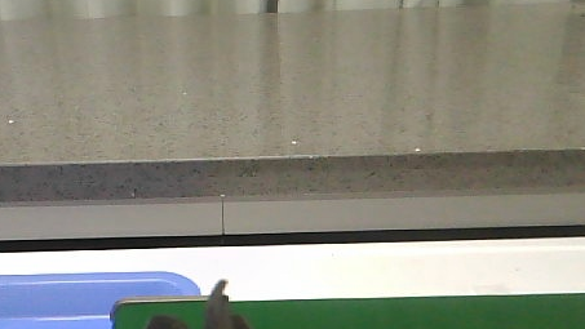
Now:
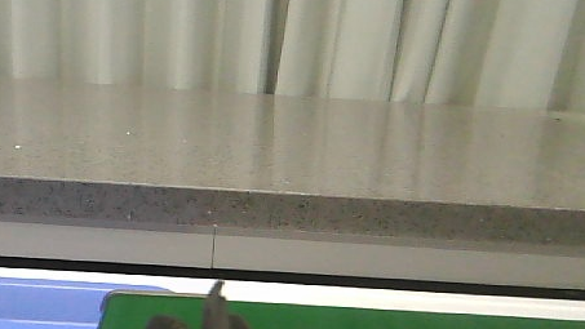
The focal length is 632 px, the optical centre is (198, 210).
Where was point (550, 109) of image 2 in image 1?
[575, 0]
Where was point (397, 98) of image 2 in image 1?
[409, 3]
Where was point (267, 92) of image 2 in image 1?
[270, 10]
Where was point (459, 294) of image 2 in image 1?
[479, 242]
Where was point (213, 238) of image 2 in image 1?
[222, 205]
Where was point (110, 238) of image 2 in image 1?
[116, 215]
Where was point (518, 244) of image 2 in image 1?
[541, 188]
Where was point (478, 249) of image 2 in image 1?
[498, 196]
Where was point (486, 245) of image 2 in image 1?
[507, 192]
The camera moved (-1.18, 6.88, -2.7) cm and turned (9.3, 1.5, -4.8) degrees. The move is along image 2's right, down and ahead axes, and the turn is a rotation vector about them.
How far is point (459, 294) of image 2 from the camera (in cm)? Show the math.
In image 1: (479, 242)
Lens distortion: small
Corrected for the turn = (479, 242) rotated by (-9.3, -1.5, 4.8) degrees = (458, 369)
Shift in y = 369 − 294 = 75 px
Pixels from centre = 369 − 210 = 159 px
Depth = (focal length × move down − pixels from centre × move ahead) / shift = (632 × 6.88 − 159 × (-2.7)) / 75 = (4348.16 − (-429.3)) / 75 = 4777.46 / 75 = 63.7 cm
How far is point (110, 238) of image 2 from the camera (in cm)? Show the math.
In image 1: (116, 215)
Lens distortion: small
Corrected for the turn = (116, 215) rotated by (-9.3, -1.5, 4.8) degrees = (93, 311)
Shift in y = 311 − 238 = 73 px
Pixels from centre = 311 − 210 = 101 px
Depth = (focal length × move down − pixels from centre × move ahead) / shift = (632 × 6.88 − 101 × (-2.7)) / 73 = (4348.16 − (-272.7)) / 73 = 4620.86 / 73 = 63.3 cm
